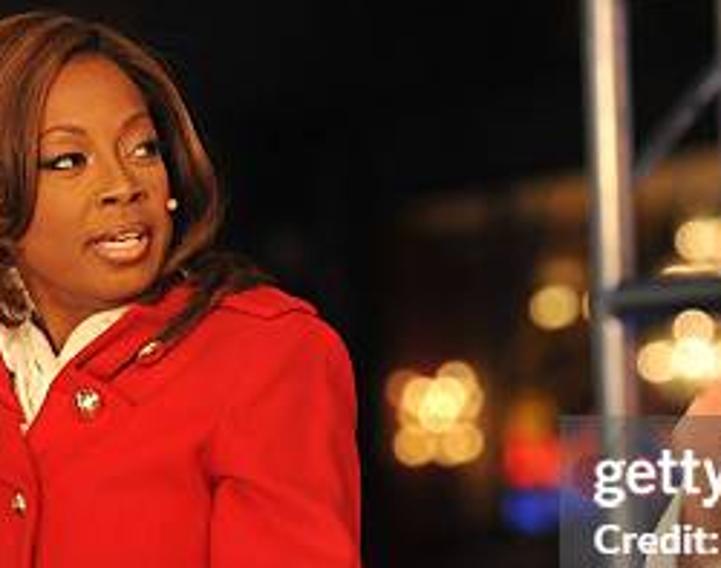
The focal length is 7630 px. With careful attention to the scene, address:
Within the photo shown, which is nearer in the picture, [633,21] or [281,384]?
[281,384]

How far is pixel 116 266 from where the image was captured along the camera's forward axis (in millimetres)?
6314

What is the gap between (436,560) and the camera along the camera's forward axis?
28.7 m

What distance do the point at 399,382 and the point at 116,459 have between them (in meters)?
24.5

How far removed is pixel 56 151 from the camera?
6.33 metres

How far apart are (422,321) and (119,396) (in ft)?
79.1

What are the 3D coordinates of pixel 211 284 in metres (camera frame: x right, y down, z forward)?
(-0.12, 0.00, 6.38)

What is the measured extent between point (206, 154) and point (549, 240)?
23.1 metres

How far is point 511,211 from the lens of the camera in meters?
29.7

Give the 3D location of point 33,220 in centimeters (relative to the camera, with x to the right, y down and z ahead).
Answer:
(-27, -5, 633)

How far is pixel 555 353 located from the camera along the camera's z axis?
98.3 feet

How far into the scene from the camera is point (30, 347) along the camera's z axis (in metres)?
6.40

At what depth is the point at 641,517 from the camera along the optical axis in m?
4.96

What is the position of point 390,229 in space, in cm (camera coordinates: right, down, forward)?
(12, -22, 3039)

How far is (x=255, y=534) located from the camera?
239 inches

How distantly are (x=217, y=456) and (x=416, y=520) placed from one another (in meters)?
23.0

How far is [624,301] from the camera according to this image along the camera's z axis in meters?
10.6

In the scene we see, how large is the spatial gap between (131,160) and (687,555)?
1389mm

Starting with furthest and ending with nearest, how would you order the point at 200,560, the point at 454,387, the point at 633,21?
the point at 454,387
the point at 633,21
the point at 200,560

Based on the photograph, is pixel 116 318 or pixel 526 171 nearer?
pixel 116 318

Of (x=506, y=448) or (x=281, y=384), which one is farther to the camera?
(x=506, y=448)

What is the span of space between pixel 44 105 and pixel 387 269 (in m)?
24.1

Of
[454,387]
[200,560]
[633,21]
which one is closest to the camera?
[200,560]
